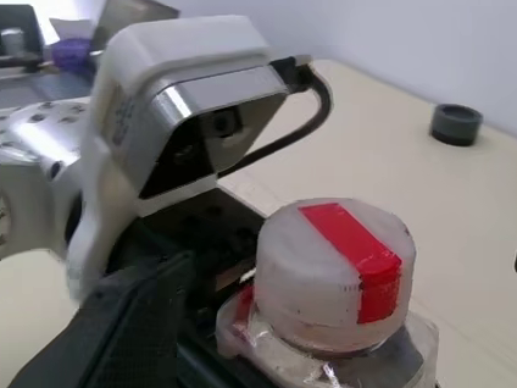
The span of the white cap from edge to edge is 4 cm.
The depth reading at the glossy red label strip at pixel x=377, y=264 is 10 cm.
